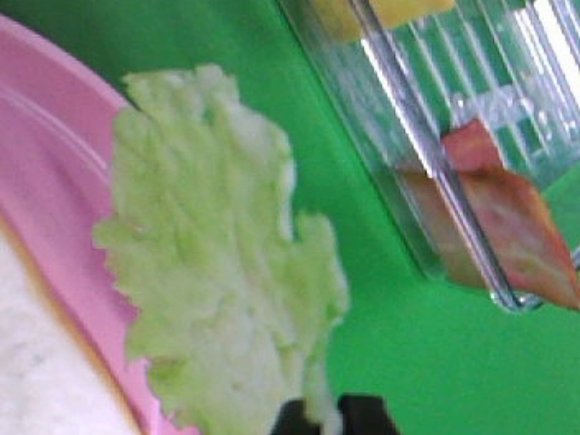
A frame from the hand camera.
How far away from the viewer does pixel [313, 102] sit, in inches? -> 10.9
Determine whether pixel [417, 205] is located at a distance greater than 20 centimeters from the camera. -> yep
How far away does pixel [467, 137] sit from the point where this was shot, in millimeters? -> 298
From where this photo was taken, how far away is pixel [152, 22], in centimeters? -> 25.3
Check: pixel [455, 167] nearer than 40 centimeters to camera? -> yep
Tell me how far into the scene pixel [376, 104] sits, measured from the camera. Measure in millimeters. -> 261
